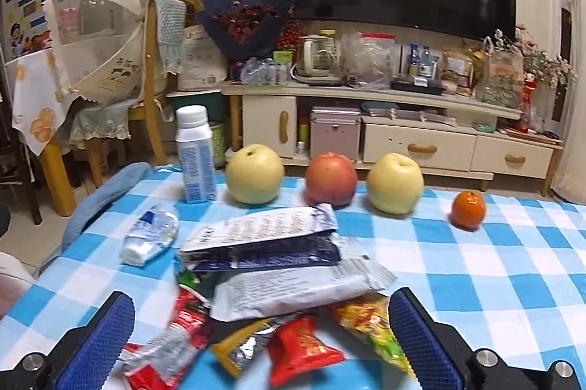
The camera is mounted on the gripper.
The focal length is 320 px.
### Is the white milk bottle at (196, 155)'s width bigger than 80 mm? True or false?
false

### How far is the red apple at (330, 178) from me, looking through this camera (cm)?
about 40.1 cm

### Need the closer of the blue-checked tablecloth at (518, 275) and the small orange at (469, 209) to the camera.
the blue-checked tablecloth

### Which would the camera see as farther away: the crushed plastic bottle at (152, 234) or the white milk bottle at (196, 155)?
the white milk bottle

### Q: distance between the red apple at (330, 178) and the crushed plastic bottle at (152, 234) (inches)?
about 9.1 in

